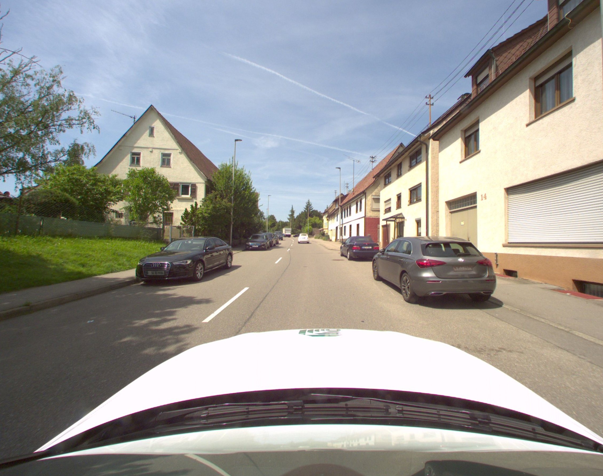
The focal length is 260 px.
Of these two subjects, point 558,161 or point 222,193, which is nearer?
point 558,161

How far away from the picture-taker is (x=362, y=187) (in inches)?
1130

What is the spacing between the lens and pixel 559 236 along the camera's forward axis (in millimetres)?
6411

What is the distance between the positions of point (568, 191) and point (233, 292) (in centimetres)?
898

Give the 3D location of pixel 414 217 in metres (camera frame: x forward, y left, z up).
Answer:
(15.82, -7.18, 1.30)

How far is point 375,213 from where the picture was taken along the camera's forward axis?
24.2 m

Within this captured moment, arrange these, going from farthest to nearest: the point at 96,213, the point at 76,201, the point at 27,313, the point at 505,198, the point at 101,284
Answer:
the point at 96,213 > the point at 76,201 > the point at 505,198 > the point at 101,284 > the point at 27,313

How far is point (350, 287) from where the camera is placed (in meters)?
7.11

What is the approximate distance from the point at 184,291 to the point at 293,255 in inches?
432

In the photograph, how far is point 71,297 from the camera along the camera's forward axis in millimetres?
6465

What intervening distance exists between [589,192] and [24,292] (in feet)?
44.8

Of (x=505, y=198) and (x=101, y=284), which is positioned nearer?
(x=101, y=284)

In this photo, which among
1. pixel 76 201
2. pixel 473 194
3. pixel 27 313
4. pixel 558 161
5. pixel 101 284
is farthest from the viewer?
pixel 76 201

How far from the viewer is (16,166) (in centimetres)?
1759

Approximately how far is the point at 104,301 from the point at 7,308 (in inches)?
57.4

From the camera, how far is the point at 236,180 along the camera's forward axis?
2577 centimetres

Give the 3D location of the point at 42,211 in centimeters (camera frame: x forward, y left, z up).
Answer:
(1240, 1169, 118)

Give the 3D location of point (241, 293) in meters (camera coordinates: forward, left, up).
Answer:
(6.80, 1.51, -1.40)

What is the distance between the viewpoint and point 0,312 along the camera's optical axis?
203 inches

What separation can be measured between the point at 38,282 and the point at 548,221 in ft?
45.8

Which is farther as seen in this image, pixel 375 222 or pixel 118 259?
pixel 375 222

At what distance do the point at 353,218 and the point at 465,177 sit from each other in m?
18.6

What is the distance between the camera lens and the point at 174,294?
6859 millimetres
